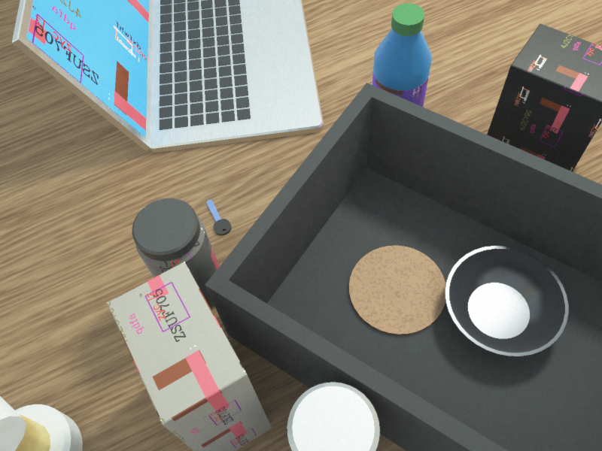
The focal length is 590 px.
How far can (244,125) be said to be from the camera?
0.702m

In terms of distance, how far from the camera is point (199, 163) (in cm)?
69.2

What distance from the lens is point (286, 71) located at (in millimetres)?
743

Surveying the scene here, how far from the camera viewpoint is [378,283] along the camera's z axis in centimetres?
59.4

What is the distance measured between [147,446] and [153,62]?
1.571 ft

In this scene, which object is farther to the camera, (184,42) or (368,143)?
(184,42)

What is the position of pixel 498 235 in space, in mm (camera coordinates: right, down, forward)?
(209, 11, 619)

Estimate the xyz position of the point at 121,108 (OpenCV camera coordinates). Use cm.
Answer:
(-20.3, -13.2, 66.1)

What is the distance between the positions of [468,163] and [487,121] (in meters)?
0.163

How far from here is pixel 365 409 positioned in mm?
419

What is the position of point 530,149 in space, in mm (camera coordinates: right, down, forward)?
(234, -77, 599)

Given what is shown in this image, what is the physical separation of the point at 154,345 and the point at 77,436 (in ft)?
0.630

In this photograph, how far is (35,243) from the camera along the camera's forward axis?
647mm

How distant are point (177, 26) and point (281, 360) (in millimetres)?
498

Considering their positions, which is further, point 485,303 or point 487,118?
point 487,118

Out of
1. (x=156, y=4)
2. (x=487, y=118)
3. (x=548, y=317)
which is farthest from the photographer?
(x=156, y=4)

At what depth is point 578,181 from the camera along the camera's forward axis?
0.509m

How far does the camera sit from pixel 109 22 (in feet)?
2.288

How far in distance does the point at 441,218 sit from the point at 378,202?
6.9cm

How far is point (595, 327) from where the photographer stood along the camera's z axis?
0.563 m

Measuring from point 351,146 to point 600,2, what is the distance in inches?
18.32

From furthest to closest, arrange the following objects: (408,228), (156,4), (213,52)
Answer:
(156,4) > (213,52) > (408,228)
